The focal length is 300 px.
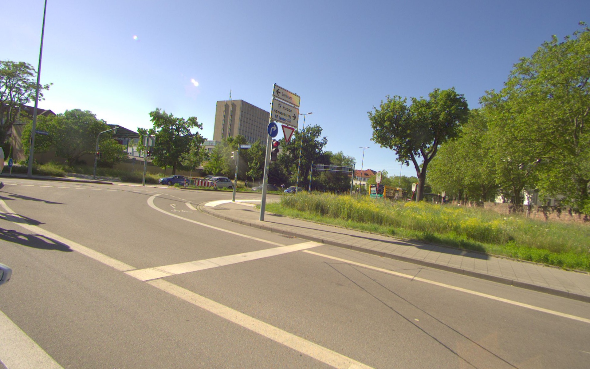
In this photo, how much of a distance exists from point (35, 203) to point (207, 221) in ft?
18.3

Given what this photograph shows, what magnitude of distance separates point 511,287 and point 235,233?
23.9 ft

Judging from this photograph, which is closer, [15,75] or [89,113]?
[89,113]

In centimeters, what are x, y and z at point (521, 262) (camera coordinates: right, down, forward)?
(691, 204, 931)

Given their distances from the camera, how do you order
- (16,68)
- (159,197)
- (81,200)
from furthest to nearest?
(16,68)
(159,197)
(81,200)

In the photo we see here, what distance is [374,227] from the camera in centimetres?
1213

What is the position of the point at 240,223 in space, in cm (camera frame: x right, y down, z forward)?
(-214, 112, 1164)

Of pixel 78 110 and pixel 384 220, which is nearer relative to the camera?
pixel 384 220

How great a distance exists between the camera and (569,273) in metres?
8.54

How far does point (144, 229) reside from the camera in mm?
8181

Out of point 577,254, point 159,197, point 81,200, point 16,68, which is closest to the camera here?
point 577,254

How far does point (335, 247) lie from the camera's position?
9118 mm

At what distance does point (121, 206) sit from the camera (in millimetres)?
12278

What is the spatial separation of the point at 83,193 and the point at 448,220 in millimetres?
16689

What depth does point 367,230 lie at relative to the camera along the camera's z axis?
12.1m

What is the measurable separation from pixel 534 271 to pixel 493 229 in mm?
3568

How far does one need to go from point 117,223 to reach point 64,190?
8.94 metres

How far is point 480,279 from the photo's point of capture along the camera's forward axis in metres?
7.32

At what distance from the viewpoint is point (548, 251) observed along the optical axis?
30.5 ft

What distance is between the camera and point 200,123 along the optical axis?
55051mm

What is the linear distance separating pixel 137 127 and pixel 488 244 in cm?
5330

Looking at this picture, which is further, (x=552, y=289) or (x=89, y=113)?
(x=89, y=113)

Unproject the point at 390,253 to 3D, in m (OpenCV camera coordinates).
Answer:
(2.73, 1.68, 8.77)
